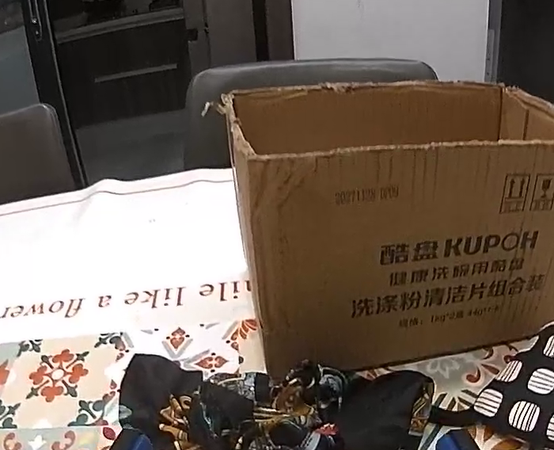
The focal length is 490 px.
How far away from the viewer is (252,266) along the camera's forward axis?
10.20 inches

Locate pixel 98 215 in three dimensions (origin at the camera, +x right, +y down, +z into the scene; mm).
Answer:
(-206, -16, 539)

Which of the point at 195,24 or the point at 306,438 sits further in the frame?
the point at 195,24

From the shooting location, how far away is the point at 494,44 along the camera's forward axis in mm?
3225

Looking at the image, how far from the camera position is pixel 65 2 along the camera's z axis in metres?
3.149

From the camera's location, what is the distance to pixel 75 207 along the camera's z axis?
566 millimetres

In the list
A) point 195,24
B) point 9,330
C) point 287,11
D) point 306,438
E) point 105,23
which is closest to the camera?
point 306,438

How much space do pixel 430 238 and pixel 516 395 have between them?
10.3 centimetres

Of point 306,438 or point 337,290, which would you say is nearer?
point 306,438

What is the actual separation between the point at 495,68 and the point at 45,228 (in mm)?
3567

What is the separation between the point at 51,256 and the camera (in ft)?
1.536

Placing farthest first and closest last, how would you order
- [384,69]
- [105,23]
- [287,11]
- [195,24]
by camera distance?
[105,23] → [195,24] → [287,11] → [384,69]

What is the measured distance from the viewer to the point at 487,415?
0.244 m

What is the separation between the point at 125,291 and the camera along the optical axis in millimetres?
403

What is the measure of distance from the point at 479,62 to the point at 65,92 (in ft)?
4.238

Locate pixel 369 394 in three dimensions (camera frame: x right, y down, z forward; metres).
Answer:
(0.048, 0.086, 0.237)

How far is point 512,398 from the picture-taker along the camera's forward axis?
24.0cm

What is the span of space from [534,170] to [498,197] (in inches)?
1.04

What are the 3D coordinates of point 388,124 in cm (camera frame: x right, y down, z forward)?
(8.6, -8.0, 37.2)

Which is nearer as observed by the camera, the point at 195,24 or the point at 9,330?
the point at 9,330

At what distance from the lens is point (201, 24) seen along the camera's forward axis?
1.509m

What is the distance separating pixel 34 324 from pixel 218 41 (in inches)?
52.09

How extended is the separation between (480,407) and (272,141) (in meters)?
0.236
